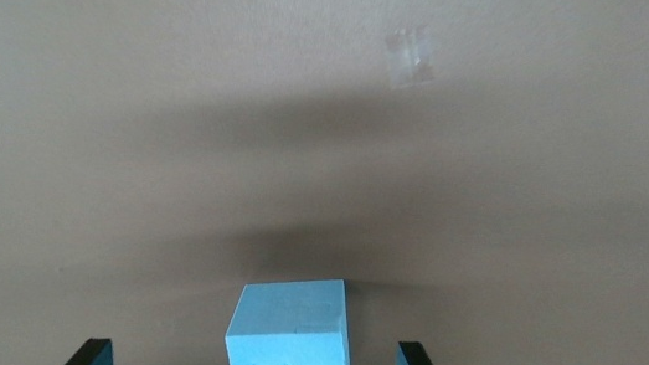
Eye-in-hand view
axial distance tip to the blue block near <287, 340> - 7.6cm.
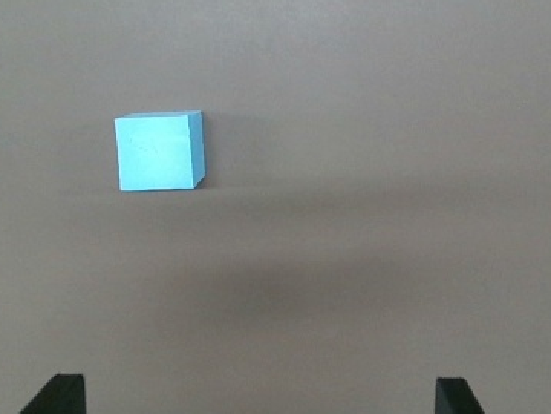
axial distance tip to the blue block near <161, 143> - 31.4cm.
